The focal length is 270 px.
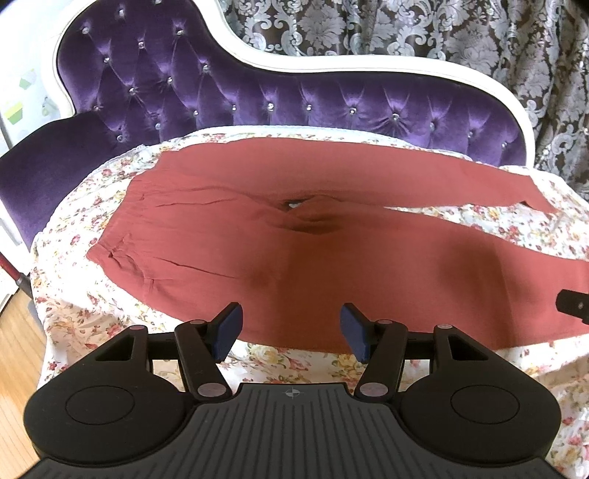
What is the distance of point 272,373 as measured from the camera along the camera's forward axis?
264mm

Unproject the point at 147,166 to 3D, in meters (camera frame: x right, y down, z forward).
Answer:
(-0.334, -0.183, 0.547)

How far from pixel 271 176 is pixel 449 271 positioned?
309 millimetres

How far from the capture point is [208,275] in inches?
12.82

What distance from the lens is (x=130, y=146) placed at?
63.1 centimetres

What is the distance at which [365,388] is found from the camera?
60mm

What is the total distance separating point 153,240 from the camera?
1.197 feet

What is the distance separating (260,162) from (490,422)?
1.593 feet

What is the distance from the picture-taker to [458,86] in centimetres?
47.3

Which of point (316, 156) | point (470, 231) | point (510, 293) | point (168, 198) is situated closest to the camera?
point (510, 293)

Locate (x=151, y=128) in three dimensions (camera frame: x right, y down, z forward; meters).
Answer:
(-0.394, -0.329, 0.639)

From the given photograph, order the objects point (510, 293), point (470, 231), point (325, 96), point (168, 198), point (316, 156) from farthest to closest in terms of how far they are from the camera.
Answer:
1. point (325, 96)
2. point (316, 156)
3. point (168, 198)
4. point (470, 231)
5. point (510, 293)

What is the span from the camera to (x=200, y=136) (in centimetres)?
62.1

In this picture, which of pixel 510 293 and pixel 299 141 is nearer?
pixel 510 293

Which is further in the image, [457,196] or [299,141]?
[299,141]

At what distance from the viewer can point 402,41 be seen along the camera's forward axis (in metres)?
0.47

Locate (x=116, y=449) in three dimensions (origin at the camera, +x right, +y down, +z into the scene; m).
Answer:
(-0.035, 0.041, 0.035)

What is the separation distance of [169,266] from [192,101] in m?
0.51

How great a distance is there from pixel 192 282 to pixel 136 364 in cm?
26.9

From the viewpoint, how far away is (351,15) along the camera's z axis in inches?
18.22

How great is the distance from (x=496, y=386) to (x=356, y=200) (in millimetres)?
367

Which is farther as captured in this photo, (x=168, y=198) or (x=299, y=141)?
(x=299, y=141)

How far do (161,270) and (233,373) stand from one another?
0.17 metres
